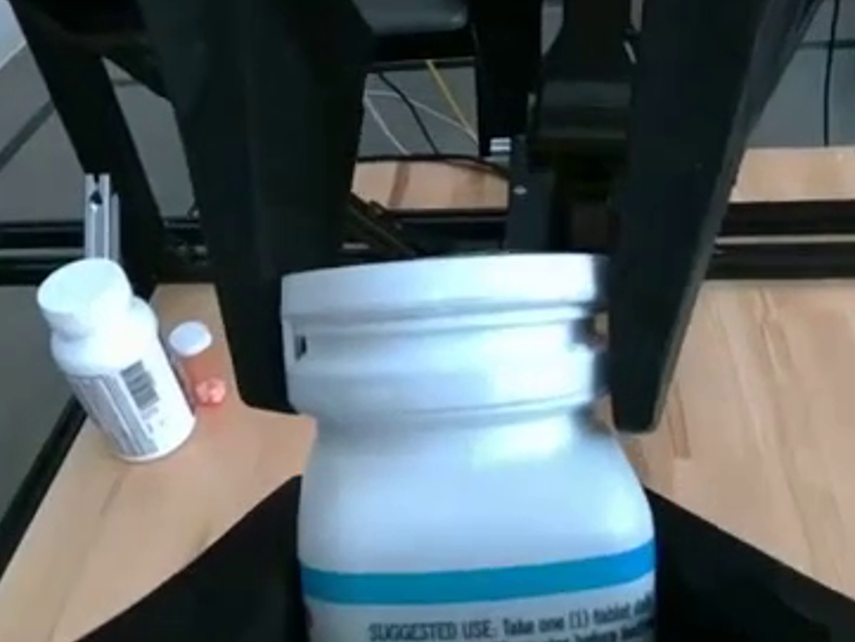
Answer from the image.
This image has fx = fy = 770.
A bar sliding in from the right side of the image would reach which one last, the white cap @ [84, 292] or the white multivitamin bottle @ [474, 527]?

the white cap

In a swap of the white cap @ [84, 292] and the white multivitamin bottle @ [474, 527], is the white cap @ [84, 292]'s trip across the image toward the right or left?

right

